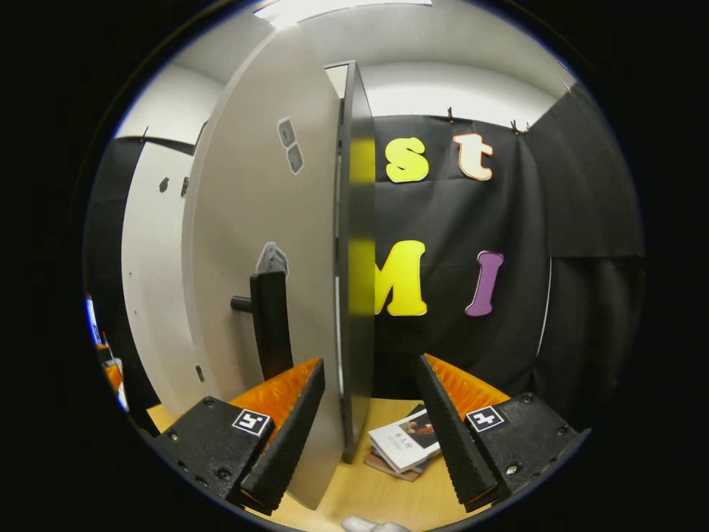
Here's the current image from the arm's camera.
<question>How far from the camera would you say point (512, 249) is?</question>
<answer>The camera is 774 mm from point (512, 249).</answer>
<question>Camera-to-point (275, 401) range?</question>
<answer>I'd estimate 85 mm.</answer>
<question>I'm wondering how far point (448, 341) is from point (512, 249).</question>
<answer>Looks like 535 mm.</answer>
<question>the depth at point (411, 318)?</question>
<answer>It's roughly 853 mm from the lens.</answer>
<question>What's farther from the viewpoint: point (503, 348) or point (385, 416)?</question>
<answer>I think point (503, 348).</answer>
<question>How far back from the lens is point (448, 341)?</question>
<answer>Maybe 821 mm.</answer>
